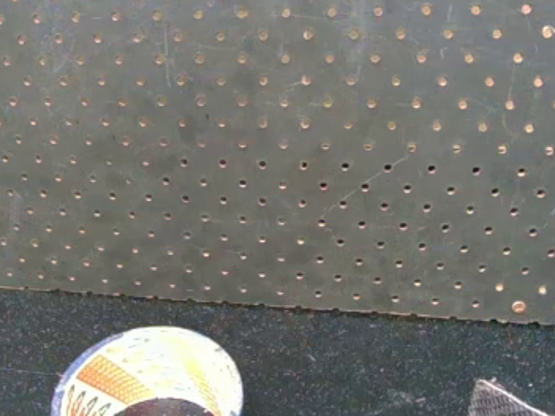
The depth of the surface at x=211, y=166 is 33.0 cm.
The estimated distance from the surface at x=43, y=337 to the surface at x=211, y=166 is 16.0 cm.
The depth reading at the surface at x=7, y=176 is 34.6 cm.
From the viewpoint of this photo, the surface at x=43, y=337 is 33.0 cm away.
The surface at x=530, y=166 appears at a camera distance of 31.2 cm.
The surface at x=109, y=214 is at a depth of 34.8 cm.
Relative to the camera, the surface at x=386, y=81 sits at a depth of 30.4 cm.
